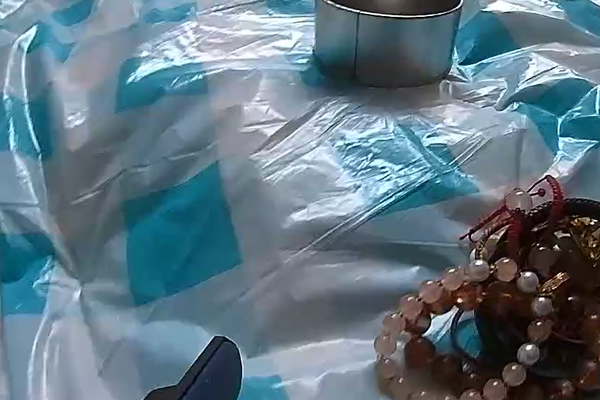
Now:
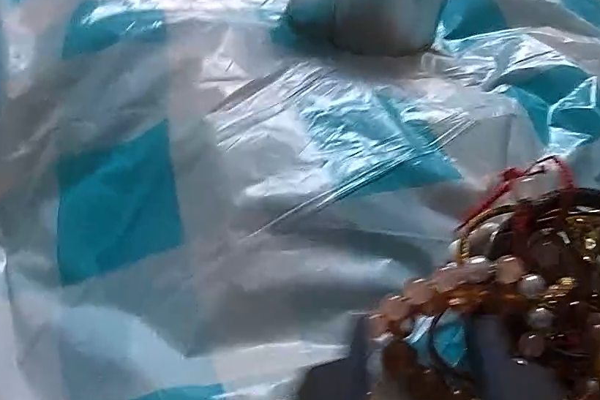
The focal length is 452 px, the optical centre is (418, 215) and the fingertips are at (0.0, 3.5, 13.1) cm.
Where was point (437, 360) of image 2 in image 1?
[457, 350]
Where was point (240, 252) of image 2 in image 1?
[288, 269]
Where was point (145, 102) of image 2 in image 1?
[196, 148]
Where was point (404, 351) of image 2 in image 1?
[424, 344]
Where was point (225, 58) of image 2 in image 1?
[263, 103]
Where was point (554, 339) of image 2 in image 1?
[558, 327]
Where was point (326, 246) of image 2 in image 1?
[363, 258]
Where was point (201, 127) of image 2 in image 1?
[248, 165]
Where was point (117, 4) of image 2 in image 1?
[159, 60]
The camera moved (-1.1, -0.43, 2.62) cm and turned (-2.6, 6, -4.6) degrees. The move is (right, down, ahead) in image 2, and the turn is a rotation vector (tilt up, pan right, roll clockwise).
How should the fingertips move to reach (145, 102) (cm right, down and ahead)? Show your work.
Same point in image 1: (196, 148)
Lens distortion: too large to triangulate
Depth by eye: about 16.3 cm
Right of the camera: about -11.6 cm
Down from the camera: about -4.8 cm
From the fingertips = (right, down, depth) - fingertips = (-11.6, -4.8, 16.3) - (0.0, 3.5, 13.1) = (-11.6, -8.3, 3.2) cm
Would the fingertips close on that exact spot? no
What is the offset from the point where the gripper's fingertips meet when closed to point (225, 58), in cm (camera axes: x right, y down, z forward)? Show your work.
Same point in image 1: (263, 103)
Lens distortion: too large to triangulate
Depth by eye: about 19.1 cm
Right of the camera: about -9.1 cm
Down from the camera: about -7.5 cm
From the fingertips = (right, down, depth) - fingertips = (-9.1, -7.5, 19.1) - (0.0, 3.5, 13.1) = (-9.1, -11.0, 6.0) cm
Would the fingertips close on that exact spot? no
